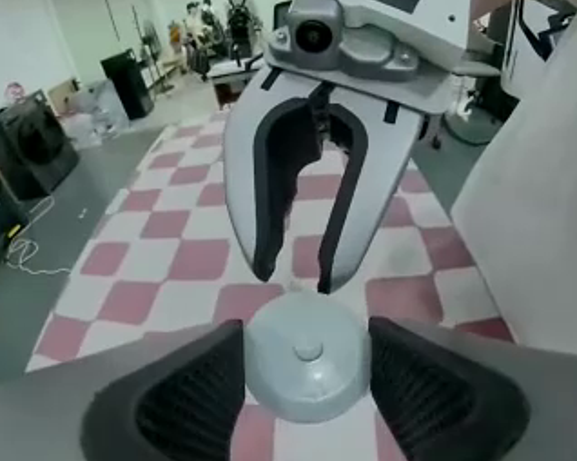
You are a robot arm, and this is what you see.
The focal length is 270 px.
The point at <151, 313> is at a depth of 33.0 cm.
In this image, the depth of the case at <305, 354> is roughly 9.5 cm.
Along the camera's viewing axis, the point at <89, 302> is 35.0 cm out.
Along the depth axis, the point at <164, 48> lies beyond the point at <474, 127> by 283.6 cm.
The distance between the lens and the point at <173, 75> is 514.2 cm.
